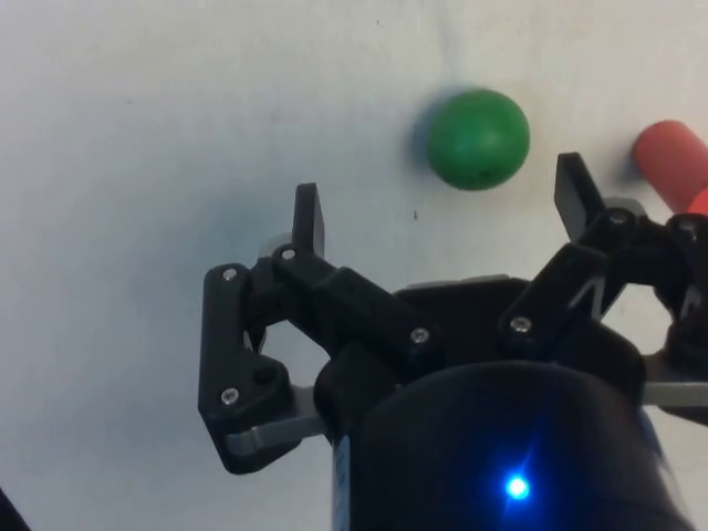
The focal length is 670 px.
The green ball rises 44 mm from the table.
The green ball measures 42 mm across.
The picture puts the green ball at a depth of 276 mm.
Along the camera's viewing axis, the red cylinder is 299 mm out.
